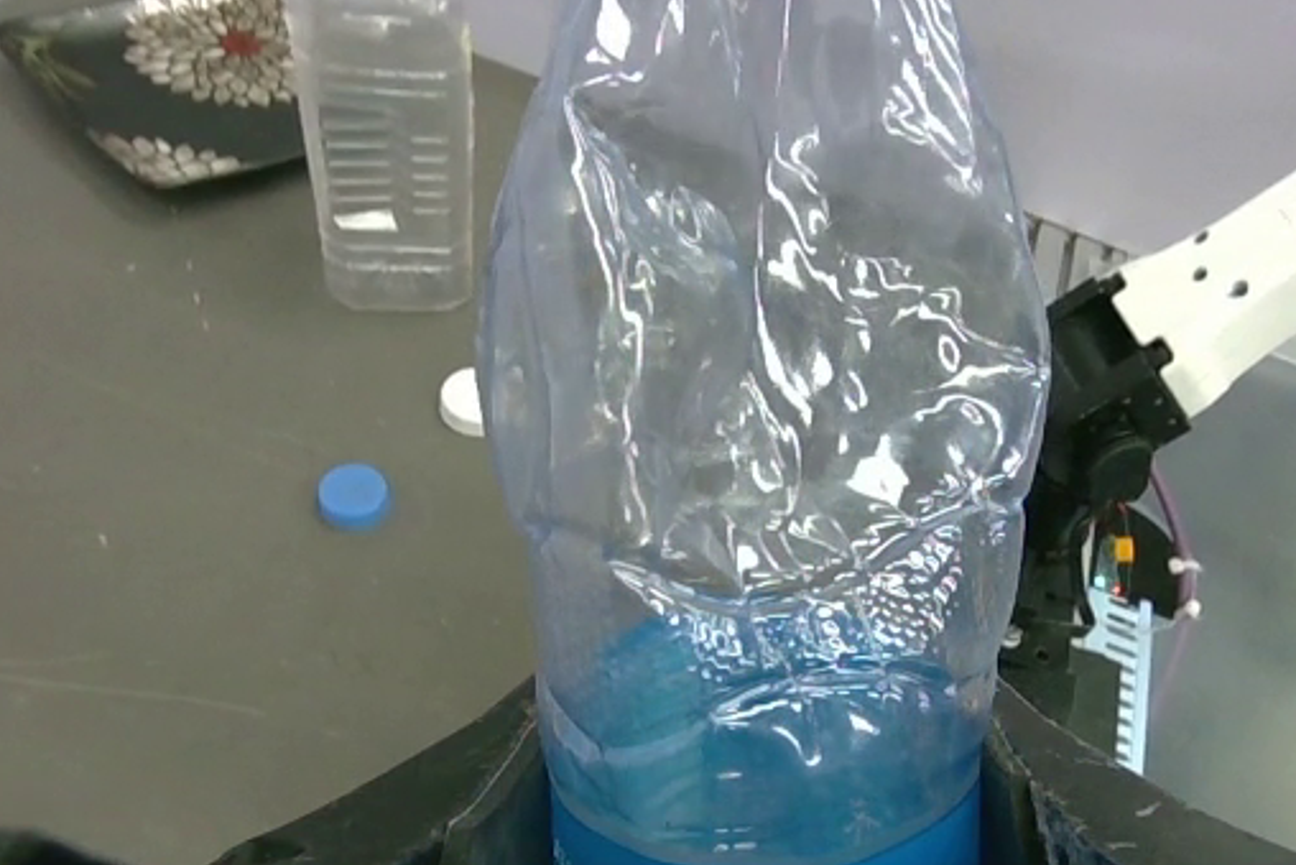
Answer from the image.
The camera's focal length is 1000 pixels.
1. Pushing the dark flowered dish at (172, 77) leftward: does that bring it nearer the image centre?
no
2. Is a left pan the correct fix for the dark flowered dish at (172, 77) being off-centre?
yes
